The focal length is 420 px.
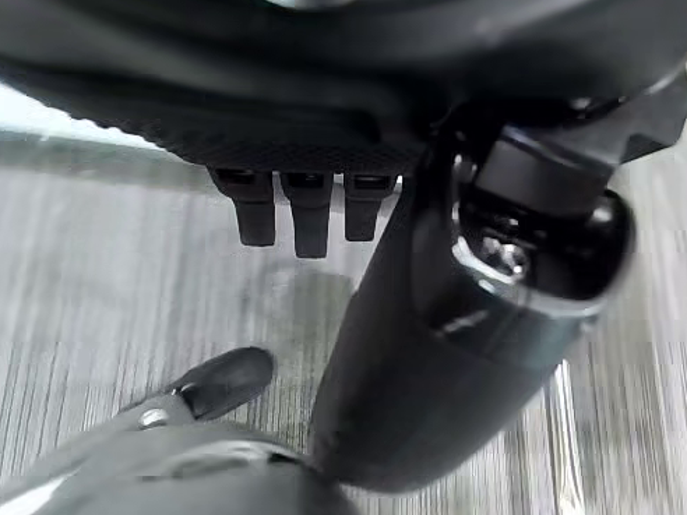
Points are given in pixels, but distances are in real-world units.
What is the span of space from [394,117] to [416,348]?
38 mm

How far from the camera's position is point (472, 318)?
6.3 cm

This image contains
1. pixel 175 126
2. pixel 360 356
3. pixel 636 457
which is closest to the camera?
pixel 175 126

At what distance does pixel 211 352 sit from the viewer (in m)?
0.58

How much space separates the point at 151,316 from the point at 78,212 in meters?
0.17

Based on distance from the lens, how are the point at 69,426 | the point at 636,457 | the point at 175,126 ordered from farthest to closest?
the point at 636,457 → the point at 69,426 → the point at 175,126

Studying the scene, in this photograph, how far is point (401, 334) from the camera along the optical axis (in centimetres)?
7.5

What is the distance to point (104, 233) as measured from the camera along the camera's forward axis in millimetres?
572

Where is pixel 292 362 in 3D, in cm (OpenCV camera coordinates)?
(-7.0, 14.6, 59.8)

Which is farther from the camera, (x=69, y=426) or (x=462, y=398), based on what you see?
(x=69, y=426)

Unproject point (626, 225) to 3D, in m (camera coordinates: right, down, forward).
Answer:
(0.039, -0.004, 0.058)

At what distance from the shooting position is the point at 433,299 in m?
0.07

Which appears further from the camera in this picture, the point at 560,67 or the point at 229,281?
the point at 229,281

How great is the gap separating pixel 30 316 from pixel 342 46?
62.7 cm

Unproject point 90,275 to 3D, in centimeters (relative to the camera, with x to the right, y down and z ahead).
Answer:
(-32.4, 2.3, 56.0)

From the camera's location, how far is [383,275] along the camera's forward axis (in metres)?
0.08

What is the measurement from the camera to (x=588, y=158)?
0.05 m

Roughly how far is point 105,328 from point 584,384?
27.18 inches

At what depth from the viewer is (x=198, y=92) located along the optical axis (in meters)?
0.06

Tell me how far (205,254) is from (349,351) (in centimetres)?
53.4

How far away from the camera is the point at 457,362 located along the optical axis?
6.9cm

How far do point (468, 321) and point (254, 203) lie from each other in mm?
92

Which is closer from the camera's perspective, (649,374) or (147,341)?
(147,341)
